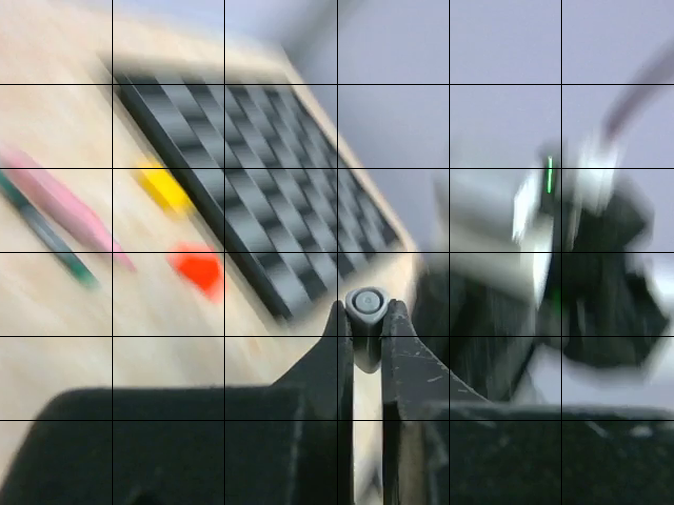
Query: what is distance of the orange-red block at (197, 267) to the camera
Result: roughly 41 centimeters
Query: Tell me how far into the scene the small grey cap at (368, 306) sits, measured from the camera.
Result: roughly 13 centimeters
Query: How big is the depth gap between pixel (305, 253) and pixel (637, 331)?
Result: roughly 23 centimeters
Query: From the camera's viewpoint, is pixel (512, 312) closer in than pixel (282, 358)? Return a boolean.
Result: true
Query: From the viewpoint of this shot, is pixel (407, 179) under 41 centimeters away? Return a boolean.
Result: false
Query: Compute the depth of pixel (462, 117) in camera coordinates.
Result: roughly 76 centimeters
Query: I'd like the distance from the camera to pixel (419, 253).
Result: roughly 77 centimeters
